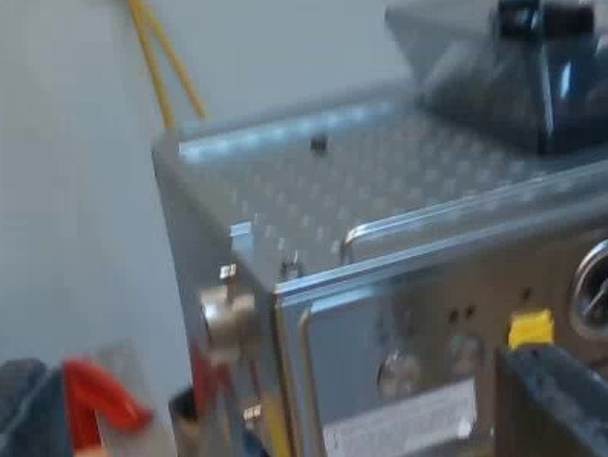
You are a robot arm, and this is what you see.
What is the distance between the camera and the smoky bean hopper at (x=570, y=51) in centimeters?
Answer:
roughly 43.8 centimeters
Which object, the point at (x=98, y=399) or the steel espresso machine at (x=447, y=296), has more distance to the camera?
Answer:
the point at (x=98, y=399)
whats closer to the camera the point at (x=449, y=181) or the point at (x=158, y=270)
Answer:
the point at (x=449, y=181)
